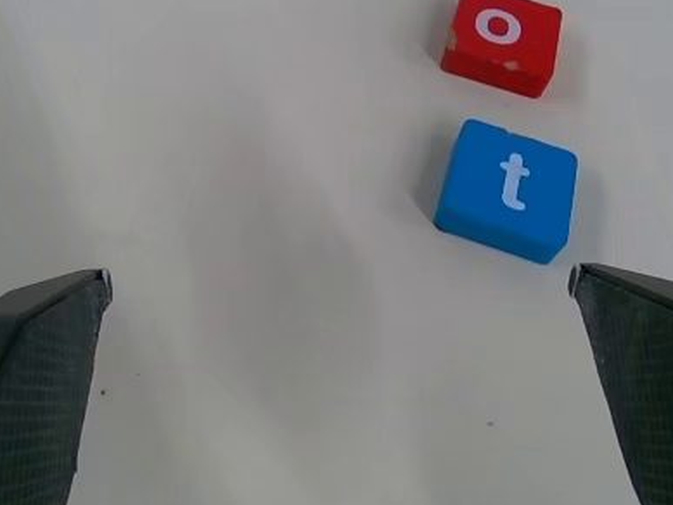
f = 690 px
point x=116, y=172 depth value: 168 millimeters.
point x=18, y=121 depth estimate: 170 millimeters.
real distance point x=116, y=172 to point x=38, y=33: 52 millimeters.
d(point x=208, y=419, point x=18, y=121): 92 millimeters.
3D dist point x=288, y=249 to point x=248, y=490: 56 millimeters.
